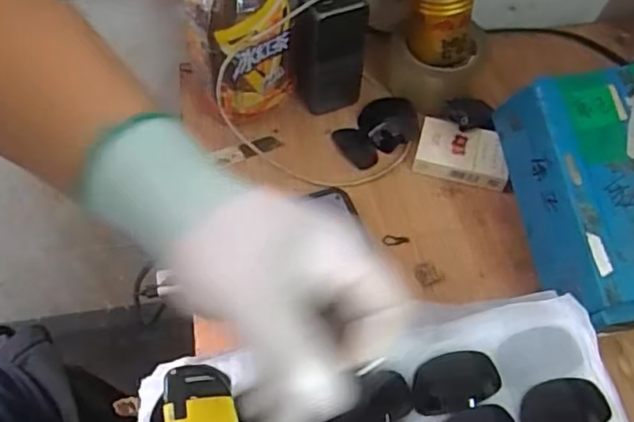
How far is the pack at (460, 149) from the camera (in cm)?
57.7
